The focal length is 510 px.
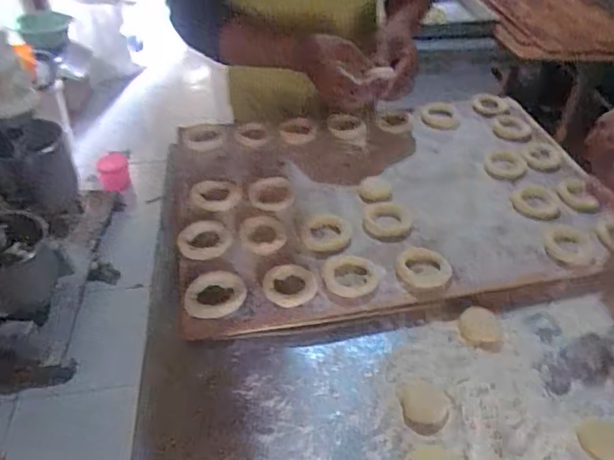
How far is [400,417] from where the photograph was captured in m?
0.49

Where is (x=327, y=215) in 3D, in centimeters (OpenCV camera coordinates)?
(2.8, -2.0, 67.9)

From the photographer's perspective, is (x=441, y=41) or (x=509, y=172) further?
(x=441, y=41)

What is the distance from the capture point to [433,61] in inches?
76.60

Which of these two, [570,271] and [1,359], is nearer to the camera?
[570,271]

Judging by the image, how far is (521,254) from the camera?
63.7 cm

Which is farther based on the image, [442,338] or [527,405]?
[442,338]

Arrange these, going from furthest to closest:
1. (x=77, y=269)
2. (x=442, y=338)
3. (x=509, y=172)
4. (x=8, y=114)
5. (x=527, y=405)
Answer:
1. (x=77, y=269)
2. (x=8, y=114)
3. (x=509, y=172)
4. (x=442, y=338)
5. (x=527, y=405)

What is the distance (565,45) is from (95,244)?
192.8cm

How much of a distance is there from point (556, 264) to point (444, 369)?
218 millimetres

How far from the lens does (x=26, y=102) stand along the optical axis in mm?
1886

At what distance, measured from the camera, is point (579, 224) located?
0.67 meters

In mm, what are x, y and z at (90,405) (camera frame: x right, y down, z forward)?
(-649, 527, 1552)

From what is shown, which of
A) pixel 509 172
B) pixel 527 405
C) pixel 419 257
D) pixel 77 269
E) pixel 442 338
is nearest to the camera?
pixel 527 405

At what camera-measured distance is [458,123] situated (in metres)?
0.87

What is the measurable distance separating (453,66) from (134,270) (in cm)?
146.3

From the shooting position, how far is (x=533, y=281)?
0.61 meters

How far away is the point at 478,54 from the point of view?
1.89m

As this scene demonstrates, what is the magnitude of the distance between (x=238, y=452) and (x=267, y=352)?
109mm

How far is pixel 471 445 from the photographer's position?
459mm

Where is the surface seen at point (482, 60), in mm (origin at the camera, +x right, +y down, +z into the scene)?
(673, -648, 1926)

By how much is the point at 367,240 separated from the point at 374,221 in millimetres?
36

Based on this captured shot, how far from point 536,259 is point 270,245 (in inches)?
13.10
